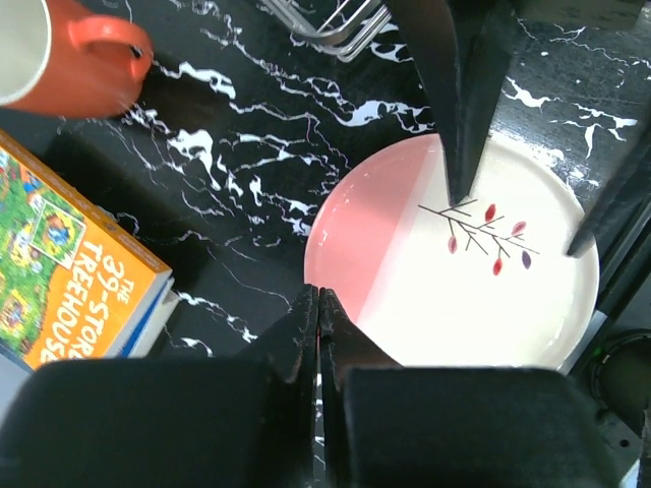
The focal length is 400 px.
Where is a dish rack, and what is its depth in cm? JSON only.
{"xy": [336, 24], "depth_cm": 29.3}
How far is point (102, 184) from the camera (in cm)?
34.2
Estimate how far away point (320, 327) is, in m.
0.106
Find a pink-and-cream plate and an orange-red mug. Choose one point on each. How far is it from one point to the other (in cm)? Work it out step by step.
Pink-and-cream plate: pixel (387, 255), depth: about 30.2 cm
Orange-red mug: pixel (61, 56), depth: about 23.0 cm
Offset in the image plane: about 23.3 cm
Depth offset = 30.2 - 23.0 = 7.2 cm
Total distance = sqrt(offset in the image plane^2 + depth offset^2) = sqrt(23.3^2 + 7.2^2) = 24.4 cm
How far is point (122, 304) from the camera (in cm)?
28.9
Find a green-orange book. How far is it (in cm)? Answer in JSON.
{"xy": [61, 276], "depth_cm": 29.5}
